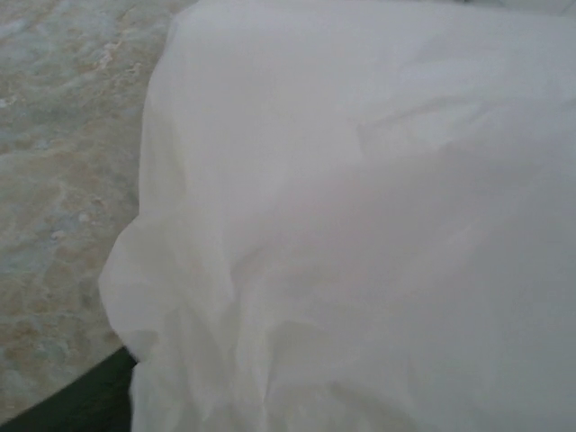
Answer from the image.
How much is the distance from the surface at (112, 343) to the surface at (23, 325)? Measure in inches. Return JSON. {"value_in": 1.6}
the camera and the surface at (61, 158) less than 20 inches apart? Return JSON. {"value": true}
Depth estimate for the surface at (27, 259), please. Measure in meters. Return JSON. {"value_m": 0.184}
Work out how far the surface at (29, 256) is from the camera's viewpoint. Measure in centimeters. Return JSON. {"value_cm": 18.6}
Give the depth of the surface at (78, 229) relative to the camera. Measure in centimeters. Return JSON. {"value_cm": 20.1}
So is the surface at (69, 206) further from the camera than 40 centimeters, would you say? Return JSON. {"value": false}
